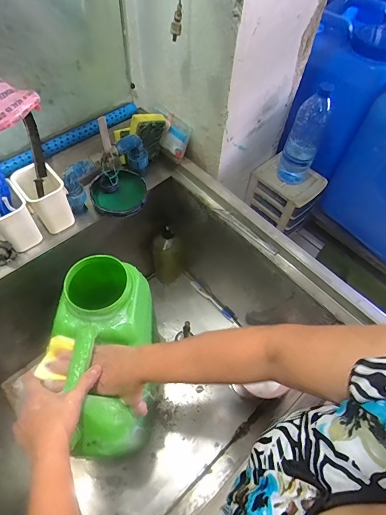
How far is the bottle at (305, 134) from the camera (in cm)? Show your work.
Edges: (326, 83), (286, 184)
Real size ~ 25.9 cm
Size in pixels = sqrt((326 - 286)**2 + (184 - 83)**2) = 109 px
Focal length ~ 320 px
Depth = focal length * real size / size in pixels = 320 * 25.9 / 109 = 76.0 cm
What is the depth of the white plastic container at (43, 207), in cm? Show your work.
Edges: (26, 166), (71, 226)
Real size ~ 14.7 cm
Size in pixels = sqrt((71 - 26)**2 + (226 - 166)**2) = 75 px
Depth = focal length * real size / size in pixels = 320 * 14.7 / 75 = 62.7 cm
